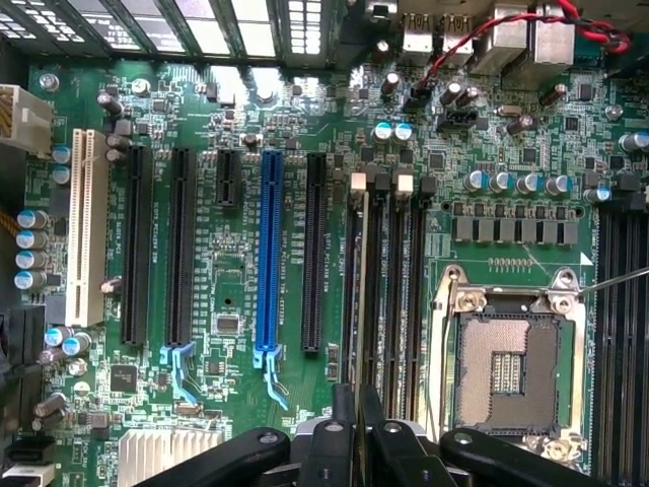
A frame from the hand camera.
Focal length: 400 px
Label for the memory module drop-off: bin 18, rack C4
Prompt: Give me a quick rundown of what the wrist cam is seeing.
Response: A green motherboard seen from above, with a row of white, black and blue expansion slots on the left and black memory slots on both sides of a metal-framed CPU socket on the right. Rear ports and a red cable are along the top, and a finned silver heatsink is at the lower left. The black gripper reaches in from the bottom centre.

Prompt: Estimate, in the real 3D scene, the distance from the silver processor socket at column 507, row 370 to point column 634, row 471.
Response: 80 mm

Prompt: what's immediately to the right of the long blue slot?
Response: A long black slot

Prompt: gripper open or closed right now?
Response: Closed, or very nearly

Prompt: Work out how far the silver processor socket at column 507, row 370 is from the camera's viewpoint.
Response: 192 mm

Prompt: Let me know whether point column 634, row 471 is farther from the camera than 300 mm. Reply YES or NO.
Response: NO

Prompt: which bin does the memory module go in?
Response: Bin 18

